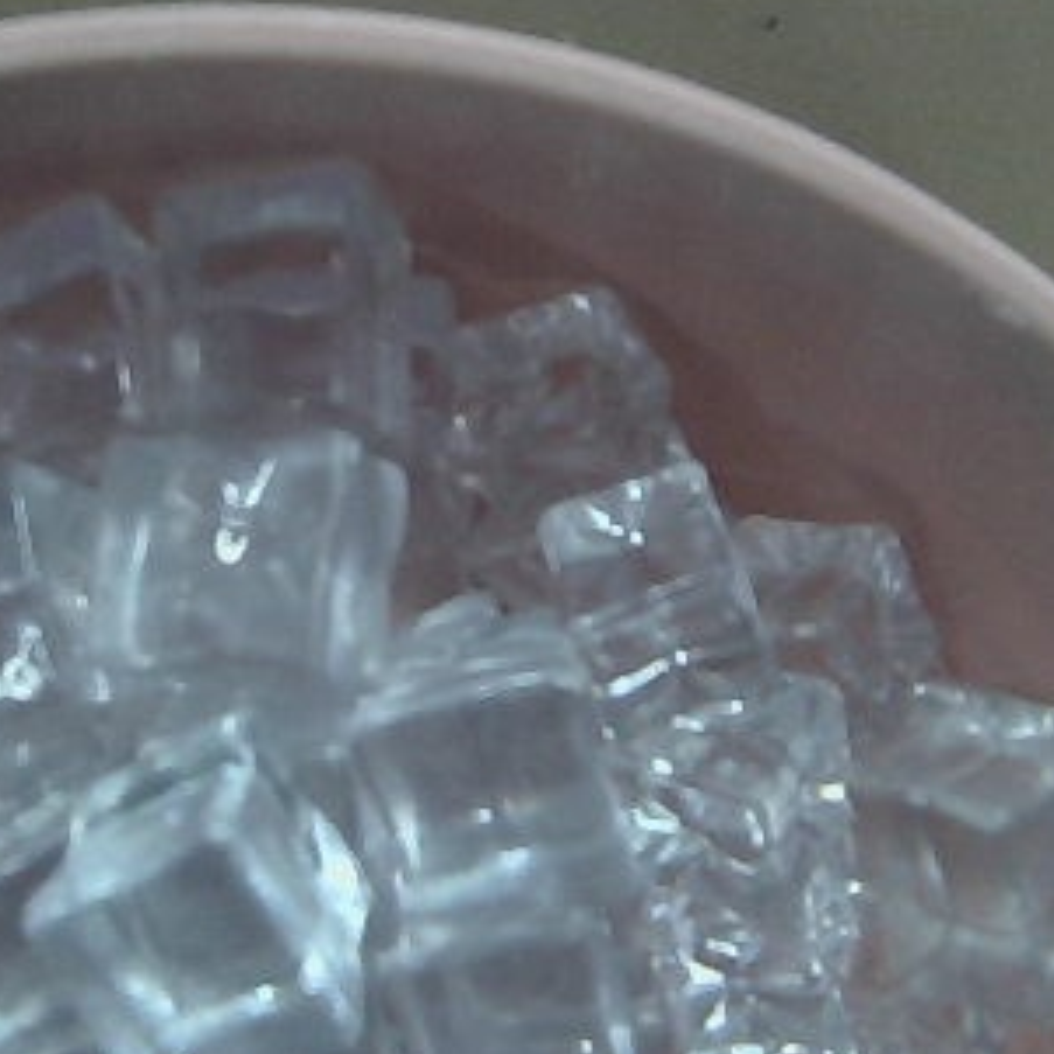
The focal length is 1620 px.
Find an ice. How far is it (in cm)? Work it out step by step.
Location: (22, 334)
Edges: (7, 232), (46, 456)
Size in the image = sqrt((46 - 7)^2 + (456 - 232)^2) = 227 px
Physical size: about 2.1 cm
Depth = focal length * physical size / size in the image = 1620 * 2.1 / 227 = 15.0 cm
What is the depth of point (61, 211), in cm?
14.6
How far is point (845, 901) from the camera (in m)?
0.166
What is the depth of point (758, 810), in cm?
16.3
